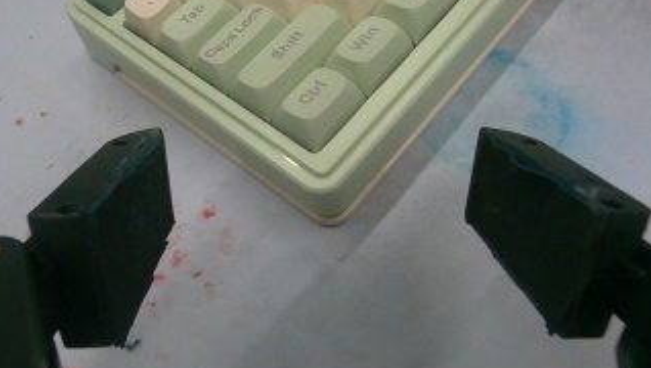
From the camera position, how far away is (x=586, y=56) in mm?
149

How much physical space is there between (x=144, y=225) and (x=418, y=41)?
0.319ft

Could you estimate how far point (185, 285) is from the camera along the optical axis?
0.14 meters

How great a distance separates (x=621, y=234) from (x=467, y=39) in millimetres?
81

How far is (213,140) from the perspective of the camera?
15.1 centimetres

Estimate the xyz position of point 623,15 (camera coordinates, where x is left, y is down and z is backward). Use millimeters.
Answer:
(-99, -56, -154)

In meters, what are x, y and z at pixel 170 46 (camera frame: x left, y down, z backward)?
(0.052, -0.046, -0.145)

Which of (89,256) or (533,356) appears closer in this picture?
(89,256)

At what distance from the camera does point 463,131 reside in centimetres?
14.4

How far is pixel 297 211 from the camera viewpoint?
14.1cm

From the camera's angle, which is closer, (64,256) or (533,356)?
(64,256)

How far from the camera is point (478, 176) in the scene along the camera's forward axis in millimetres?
104

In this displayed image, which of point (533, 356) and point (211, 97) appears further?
point (211, 97)

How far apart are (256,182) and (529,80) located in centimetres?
9.5

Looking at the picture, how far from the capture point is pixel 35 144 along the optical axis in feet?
0.58

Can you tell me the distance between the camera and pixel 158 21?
0.493ft

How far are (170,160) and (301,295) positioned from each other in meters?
0.07
